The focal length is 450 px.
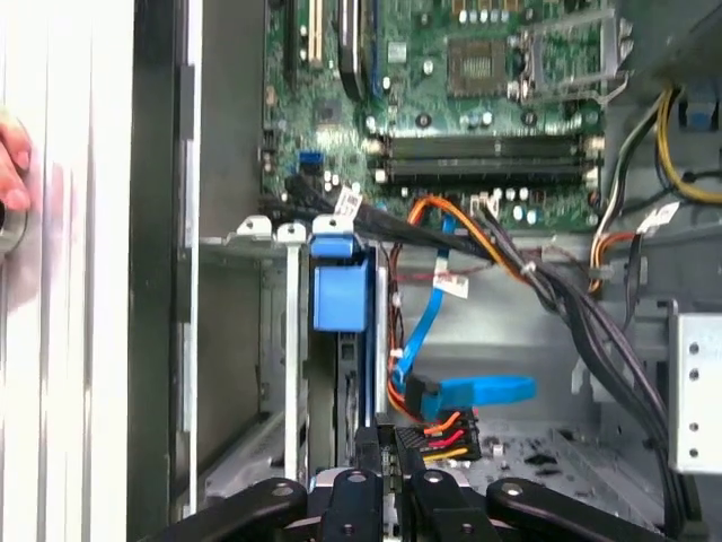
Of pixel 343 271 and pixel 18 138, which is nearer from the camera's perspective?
pixel 343 271

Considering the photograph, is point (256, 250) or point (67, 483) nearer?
point (256, 250)

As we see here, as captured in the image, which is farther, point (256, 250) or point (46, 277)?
point (46, 277)

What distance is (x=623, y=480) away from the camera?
252 mm

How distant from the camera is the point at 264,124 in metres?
0.337

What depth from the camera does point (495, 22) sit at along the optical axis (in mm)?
322

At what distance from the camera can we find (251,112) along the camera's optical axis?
11.96 inches

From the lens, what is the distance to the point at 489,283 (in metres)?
0.338

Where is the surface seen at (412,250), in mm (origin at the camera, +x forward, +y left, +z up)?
(340, -41, 20)

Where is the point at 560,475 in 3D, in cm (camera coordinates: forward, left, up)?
(26.1, -11.9, -11.8)

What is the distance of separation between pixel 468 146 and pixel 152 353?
24.3 centimetres

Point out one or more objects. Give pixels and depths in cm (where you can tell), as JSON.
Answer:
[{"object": "motherboard", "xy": [451, 90], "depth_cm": 32.3}, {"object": "disk", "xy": [339, 296], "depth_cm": 19.0}, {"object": "blue data cable", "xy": [451, 390]}, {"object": "power plug", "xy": [434, 435]}]

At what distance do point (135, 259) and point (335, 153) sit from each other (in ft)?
0.619

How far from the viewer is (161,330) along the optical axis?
180mm

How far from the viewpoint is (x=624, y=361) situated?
0.228 meters

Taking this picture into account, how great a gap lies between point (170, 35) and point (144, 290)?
0.344 feet

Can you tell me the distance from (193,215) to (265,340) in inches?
7.11

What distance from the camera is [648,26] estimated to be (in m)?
0.268
